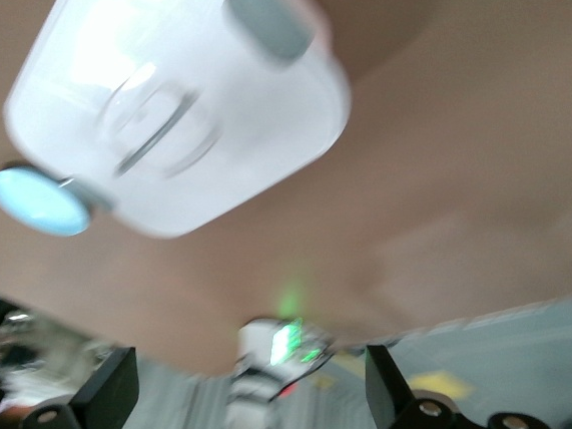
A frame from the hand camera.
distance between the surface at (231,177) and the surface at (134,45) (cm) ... 15.6
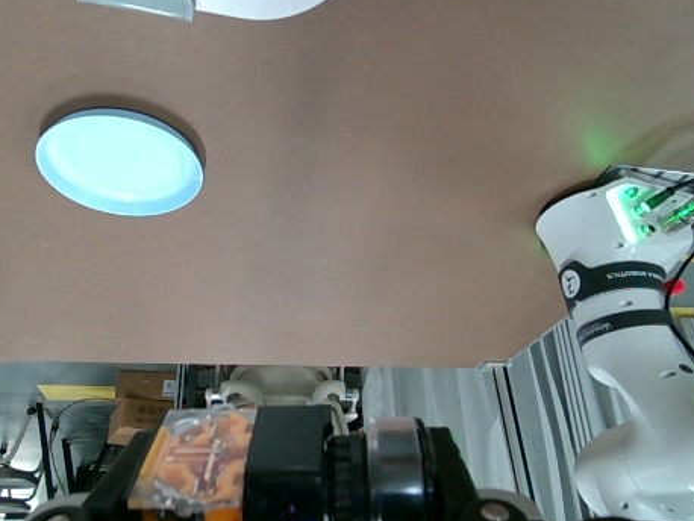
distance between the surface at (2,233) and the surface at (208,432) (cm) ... 78.8
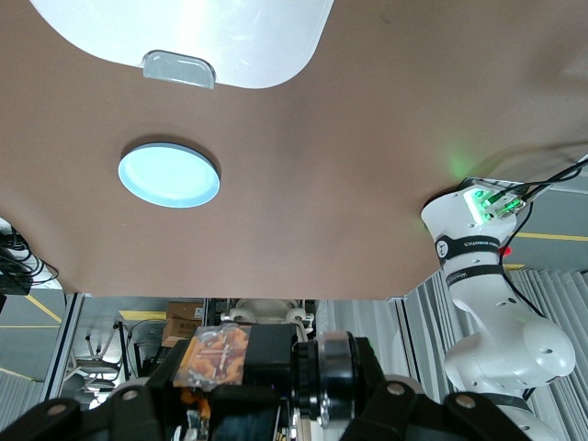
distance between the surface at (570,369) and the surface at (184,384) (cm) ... 61.0
